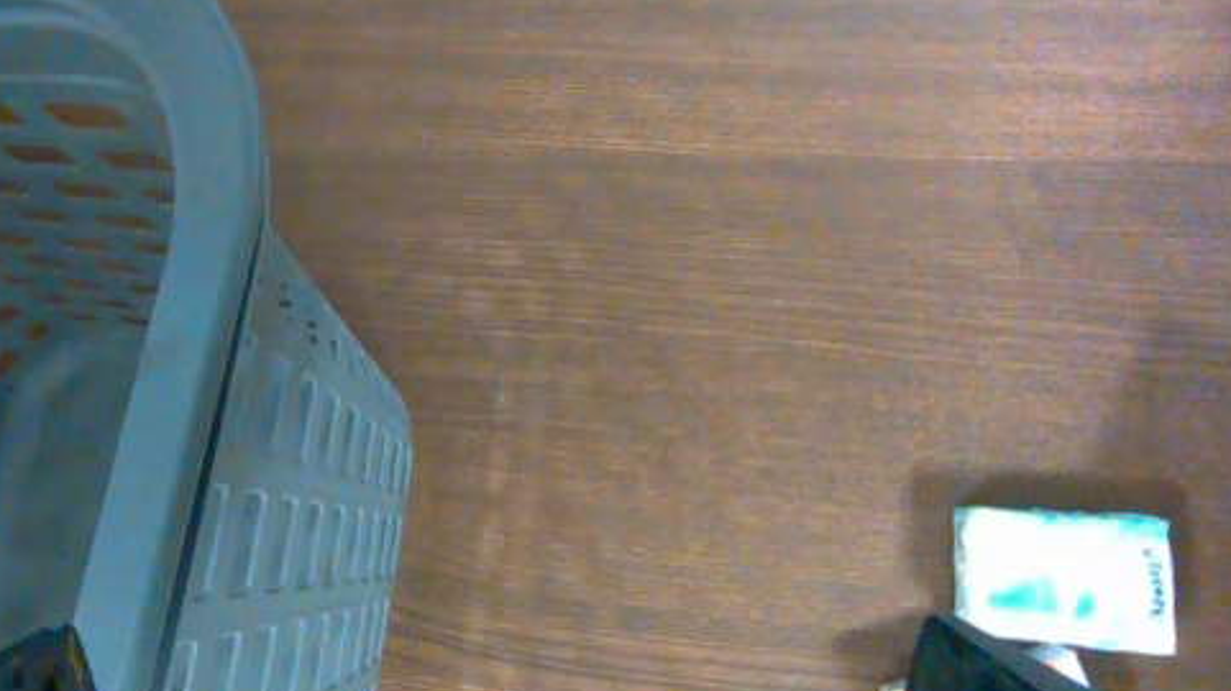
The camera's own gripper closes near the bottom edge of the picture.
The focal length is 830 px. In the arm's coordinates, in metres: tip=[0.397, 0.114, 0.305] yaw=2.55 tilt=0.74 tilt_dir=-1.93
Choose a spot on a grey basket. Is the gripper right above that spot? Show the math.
Grey basket: pixel (47, 413)
Going straight down, the gripper lands at: (640, 611)
Error right in the picture ≈ -0.306 m
Error up in the picture ≈ 0.098 m
Picture right, in the arm's axes = (cos(yaw), sin(yaw)) = (cos(2.55), sin(2.55)) = (-0.830, 0.558)
Picture up, in the arm's axes = (-sin(yaw), cos(yaw)) = (-0.558, -0.830)
Move = error right · picture right + error up · picture up = -0.306 · (-0.830, 0.558) + 0.098 · (-0.558, -0.830) = (0.199, -0.252) m
Target = tip + move = (0.397, 0.114) + (0.199, -0.252) = (0.596, -0.138) m
Distance to move = √(0.199² + (-0.252)²) = 0.321 m
Lined up (within 0.02 m)? 0.321 ≥ 0.02, so no
